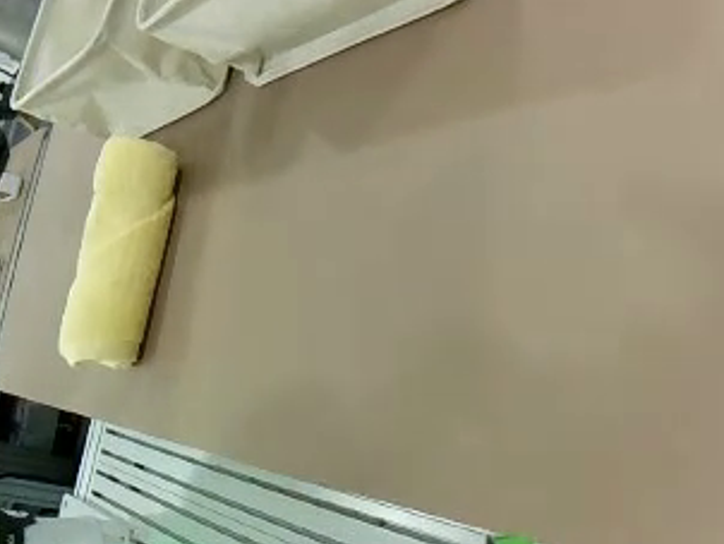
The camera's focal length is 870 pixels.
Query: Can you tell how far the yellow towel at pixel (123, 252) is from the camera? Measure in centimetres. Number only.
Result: 76.8
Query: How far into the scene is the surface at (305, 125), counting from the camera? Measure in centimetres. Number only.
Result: 67.0
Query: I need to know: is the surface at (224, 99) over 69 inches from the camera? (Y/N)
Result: N
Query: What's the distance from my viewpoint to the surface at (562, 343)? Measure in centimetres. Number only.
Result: 42.1
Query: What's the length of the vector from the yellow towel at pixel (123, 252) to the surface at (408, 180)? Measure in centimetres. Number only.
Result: 33.0
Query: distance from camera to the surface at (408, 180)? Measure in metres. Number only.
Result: 0.550
